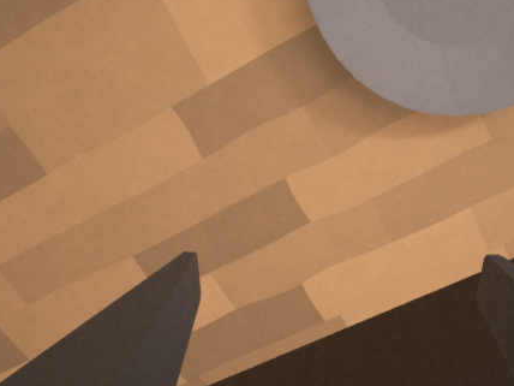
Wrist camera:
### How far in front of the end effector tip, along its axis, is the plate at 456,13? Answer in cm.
25.4

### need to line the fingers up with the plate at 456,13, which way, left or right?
right

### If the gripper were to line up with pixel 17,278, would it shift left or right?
left

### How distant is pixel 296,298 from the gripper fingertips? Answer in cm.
32.6

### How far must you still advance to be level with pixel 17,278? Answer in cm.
25.1

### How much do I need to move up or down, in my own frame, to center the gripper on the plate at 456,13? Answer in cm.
up 5.9

